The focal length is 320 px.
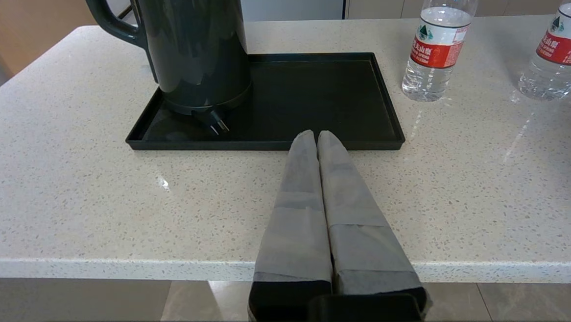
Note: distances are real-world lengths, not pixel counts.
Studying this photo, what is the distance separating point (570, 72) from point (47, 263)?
67.2 centimetres

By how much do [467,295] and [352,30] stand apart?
977 millimetres

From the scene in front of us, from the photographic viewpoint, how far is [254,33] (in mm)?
674

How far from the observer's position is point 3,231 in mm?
329

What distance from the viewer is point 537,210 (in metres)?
0.327

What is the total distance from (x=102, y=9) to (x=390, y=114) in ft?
1.325

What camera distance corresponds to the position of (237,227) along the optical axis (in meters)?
0.325

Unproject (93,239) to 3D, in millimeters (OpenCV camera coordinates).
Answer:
(-195, 80, 319)

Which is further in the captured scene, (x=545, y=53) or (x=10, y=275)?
(x=545, y=53)

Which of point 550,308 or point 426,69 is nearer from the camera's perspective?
point 426,69

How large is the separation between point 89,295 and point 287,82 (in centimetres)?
65.7

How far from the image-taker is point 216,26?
388 millimetres

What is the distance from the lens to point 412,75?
45.8 cm

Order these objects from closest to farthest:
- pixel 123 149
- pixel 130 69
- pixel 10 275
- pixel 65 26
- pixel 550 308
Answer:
pixel 10 275, pixel 123 149, pixel 130 69, pixel 550 308, pixel 65 26

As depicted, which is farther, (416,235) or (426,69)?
(426,69)

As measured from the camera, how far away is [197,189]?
0.364 meters

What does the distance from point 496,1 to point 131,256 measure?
74.56 inches

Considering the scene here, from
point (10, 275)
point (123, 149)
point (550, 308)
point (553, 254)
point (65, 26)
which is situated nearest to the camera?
point (553, 254)

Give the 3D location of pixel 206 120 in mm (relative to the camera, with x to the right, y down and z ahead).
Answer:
(-103, -53, 410)

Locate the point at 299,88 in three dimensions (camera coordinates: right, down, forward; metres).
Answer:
(0.021, -0.114, 0.504)

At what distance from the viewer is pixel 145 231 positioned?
12.79 inches

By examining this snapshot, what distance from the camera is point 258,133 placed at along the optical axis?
42.6cm

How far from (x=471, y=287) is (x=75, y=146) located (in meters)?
1.243
